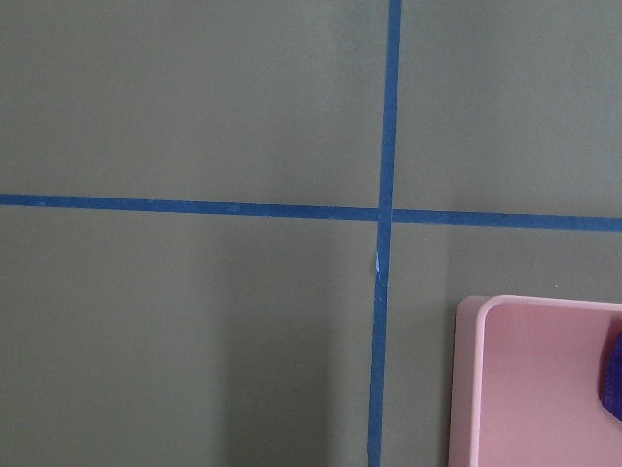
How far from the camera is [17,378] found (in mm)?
379

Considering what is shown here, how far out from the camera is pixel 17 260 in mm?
384

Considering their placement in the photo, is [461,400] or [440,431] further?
[440,431]

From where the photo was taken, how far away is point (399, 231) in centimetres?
34.8

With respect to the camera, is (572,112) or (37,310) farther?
(37,310)

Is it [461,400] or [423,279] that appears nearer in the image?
[461,400]

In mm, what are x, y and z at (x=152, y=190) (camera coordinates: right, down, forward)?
(-133, -35, 373)

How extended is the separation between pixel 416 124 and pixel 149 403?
0.31 meters

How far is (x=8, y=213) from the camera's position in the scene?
1.269 ft

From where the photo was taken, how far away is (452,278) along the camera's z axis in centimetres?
34.2

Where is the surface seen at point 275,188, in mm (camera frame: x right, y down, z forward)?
(-29, -35, 361)

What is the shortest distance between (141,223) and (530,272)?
12.15 inches

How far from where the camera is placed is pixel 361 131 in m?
0.35

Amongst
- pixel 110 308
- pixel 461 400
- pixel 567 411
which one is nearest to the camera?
pixel 461 400

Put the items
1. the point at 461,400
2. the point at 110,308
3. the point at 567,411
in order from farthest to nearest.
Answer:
the point at 110,308
the point at 567,411
the point at 461,400

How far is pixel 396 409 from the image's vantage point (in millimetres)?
342

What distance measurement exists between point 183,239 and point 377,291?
0.532 ft

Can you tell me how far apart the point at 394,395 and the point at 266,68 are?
0.28m

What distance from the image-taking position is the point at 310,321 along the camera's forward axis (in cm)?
35.3

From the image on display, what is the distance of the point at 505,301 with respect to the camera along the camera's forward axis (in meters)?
0.24

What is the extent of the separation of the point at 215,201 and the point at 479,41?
242 millimetres

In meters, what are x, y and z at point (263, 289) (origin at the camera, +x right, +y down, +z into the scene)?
(-0.039, 0.046, 0.358)

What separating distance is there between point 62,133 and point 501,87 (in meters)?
0.36
